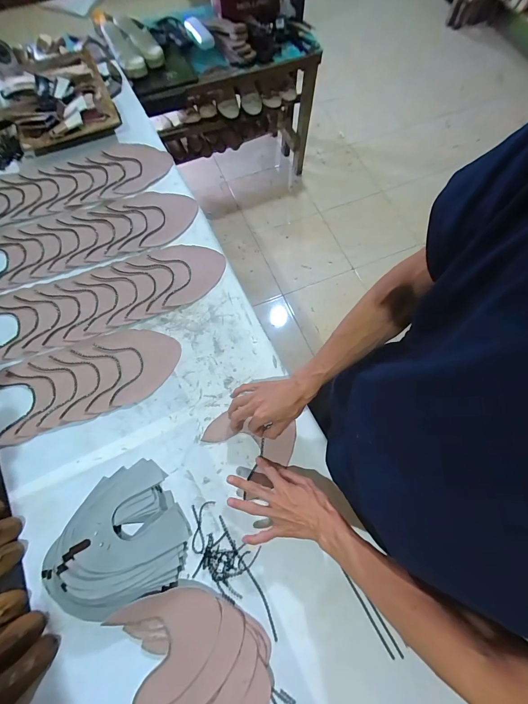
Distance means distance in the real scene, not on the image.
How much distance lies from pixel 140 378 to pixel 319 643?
0.571 m

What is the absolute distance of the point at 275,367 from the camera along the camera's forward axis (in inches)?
26.41

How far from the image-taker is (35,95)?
81.3 cm

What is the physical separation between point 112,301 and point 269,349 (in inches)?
14.68

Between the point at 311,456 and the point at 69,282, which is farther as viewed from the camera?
the point at 69,282

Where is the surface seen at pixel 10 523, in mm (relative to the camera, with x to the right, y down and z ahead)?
(-448, 302, 556)

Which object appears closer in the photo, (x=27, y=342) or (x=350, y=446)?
(x=350, y=446)

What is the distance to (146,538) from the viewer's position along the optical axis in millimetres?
542

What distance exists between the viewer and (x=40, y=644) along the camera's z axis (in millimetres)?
495

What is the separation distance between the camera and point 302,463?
608 mm

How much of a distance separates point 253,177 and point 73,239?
1346 millimetres

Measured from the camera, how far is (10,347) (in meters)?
0.676

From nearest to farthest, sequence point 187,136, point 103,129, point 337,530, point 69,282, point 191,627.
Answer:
point 337,530
point 191,627
point 69,282
point 103,129
point 187,136

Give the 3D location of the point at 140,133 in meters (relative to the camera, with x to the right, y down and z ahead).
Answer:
(-0.347, -0.617, 0.889)

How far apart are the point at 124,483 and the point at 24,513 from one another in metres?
0.189

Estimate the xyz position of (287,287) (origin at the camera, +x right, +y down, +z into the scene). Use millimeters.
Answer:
(123, -338, 1636)

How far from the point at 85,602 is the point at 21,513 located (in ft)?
0.713

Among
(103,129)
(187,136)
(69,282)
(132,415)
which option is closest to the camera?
(132,415)

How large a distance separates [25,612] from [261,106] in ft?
6.064

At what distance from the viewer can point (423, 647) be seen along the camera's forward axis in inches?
12.16

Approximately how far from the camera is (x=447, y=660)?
28.7 cm

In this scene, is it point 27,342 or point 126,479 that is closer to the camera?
point 126,479

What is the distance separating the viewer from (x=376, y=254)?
66.60 inches
